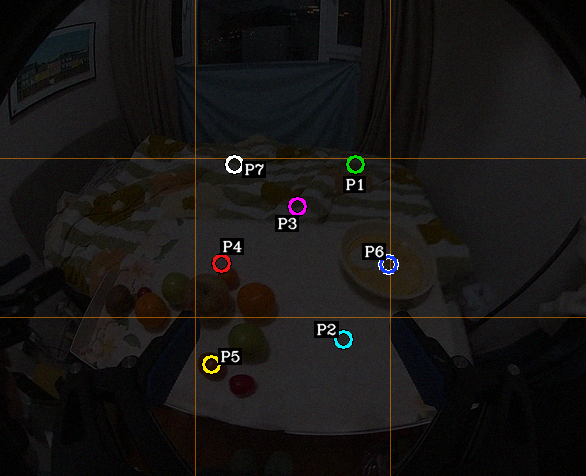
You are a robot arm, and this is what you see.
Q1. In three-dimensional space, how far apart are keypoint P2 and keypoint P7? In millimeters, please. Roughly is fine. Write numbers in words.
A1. Nine hundred fifty-eight millimetres

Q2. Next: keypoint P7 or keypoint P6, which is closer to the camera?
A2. Keypoint P6

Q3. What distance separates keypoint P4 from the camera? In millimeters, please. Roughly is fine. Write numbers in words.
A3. Four hundred thirteen millimetres

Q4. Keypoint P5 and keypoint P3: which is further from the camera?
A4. Keypoint P3

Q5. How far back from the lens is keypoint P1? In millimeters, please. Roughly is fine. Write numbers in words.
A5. One thousand one hundred forty-eight millimetres

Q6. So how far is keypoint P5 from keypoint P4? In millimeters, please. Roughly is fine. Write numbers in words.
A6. Two hundred six millimetres

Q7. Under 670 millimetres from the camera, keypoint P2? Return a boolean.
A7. True

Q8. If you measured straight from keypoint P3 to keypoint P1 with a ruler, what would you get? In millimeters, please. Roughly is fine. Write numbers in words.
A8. Six hundred two millimetres

